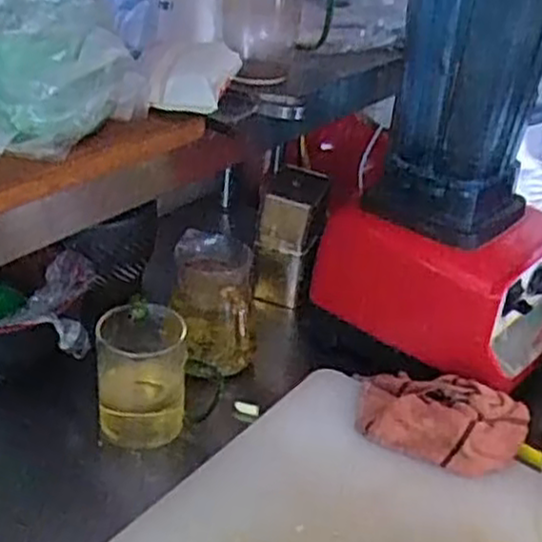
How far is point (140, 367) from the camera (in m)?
0.677
